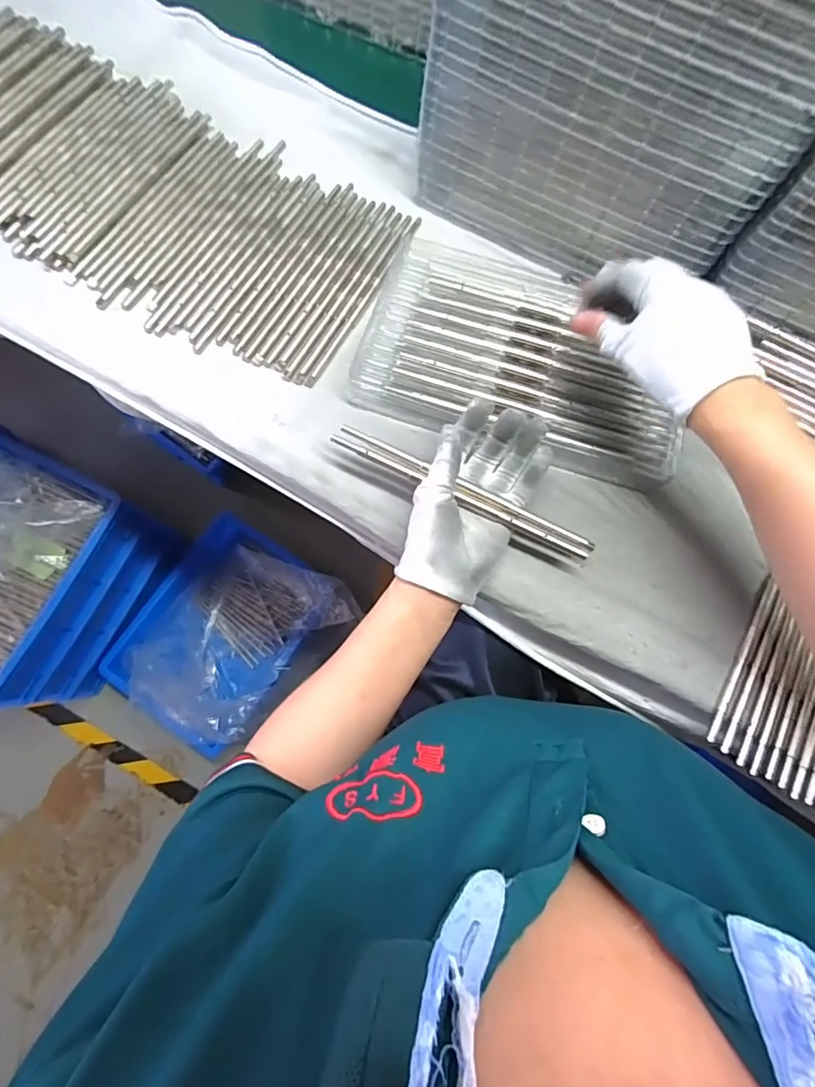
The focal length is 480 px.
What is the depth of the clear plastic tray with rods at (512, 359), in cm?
42.8
